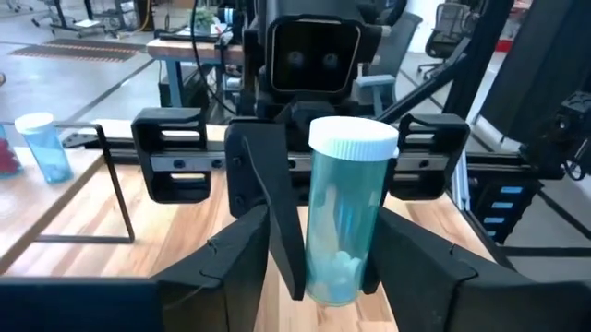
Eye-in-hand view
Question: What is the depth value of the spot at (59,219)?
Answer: About 17.1 in.

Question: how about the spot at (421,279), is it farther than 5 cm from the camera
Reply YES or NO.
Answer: YES.

